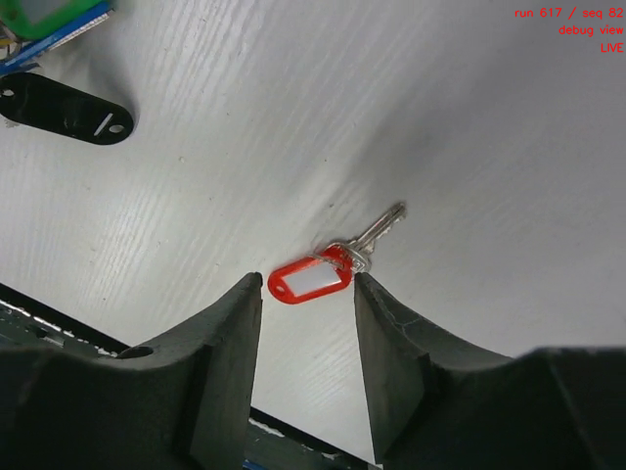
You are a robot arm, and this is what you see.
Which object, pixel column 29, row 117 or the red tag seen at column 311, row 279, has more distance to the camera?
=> The red tag seen at column 311, row 279, I'd say.
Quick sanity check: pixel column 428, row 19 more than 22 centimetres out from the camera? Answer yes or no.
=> No
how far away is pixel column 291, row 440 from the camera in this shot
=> About 28.8 centimetres.
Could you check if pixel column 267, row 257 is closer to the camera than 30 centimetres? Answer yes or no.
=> Yes
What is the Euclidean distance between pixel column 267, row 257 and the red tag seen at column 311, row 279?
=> About 2.6 centimetres apart.
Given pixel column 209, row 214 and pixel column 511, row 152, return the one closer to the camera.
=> The closer one is pixel column 511, row 152.
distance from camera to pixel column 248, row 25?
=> 13.6 centimetres or so.
